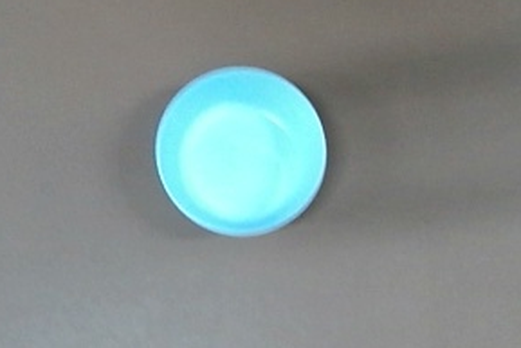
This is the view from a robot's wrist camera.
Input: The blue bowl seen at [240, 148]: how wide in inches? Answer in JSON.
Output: {"result_in": 5.0}
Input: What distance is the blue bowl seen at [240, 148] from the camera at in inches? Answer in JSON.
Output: {"result_in": 21.2}
